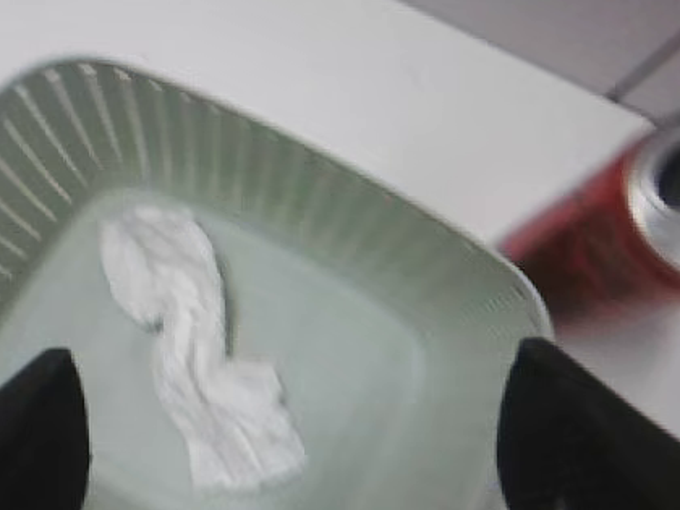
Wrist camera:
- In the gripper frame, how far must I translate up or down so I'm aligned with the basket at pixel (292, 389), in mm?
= down: 131
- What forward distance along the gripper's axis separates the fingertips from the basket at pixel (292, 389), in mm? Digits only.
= 194
